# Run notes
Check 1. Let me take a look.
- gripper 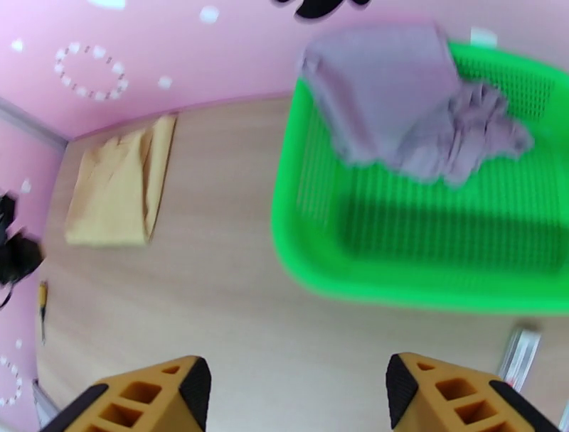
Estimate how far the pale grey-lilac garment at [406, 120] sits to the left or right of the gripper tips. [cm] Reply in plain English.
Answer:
11 centimetres right or so.
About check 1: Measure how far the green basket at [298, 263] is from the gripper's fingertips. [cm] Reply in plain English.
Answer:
Estimated at 15 centimetres.
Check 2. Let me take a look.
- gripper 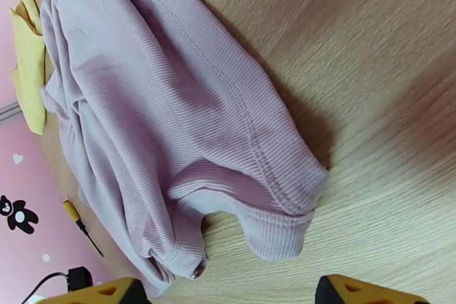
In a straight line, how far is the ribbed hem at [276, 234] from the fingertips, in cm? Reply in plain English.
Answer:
5 centimetres away.
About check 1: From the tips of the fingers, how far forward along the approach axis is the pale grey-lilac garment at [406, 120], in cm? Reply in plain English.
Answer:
23 centimetres in the pointing direction.
